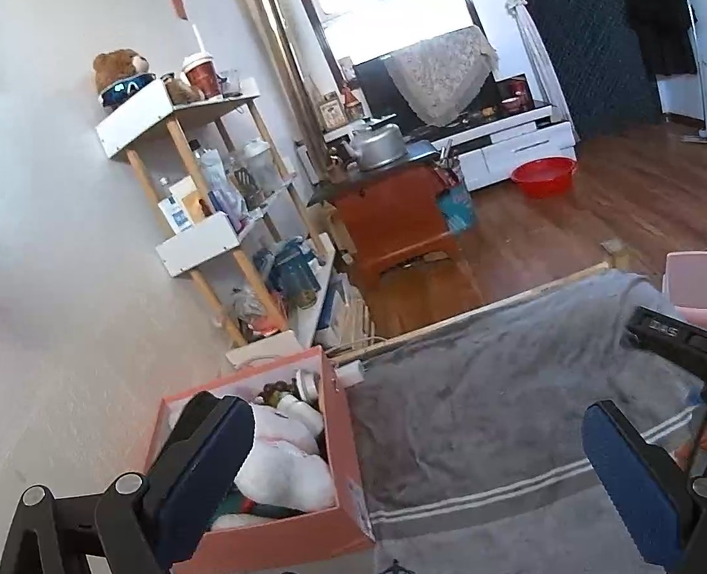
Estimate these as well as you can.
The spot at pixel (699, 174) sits 53.0 in from the camera.
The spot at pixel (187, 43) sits 44.4 in from the camera.
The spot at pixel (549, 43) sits 78.2 in from the camera.
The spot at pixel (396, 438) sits 21.7 in from the camera.
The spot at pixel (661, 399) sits 14.8 in from the camera.
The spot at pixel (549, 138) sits 78.5 in from the camera.
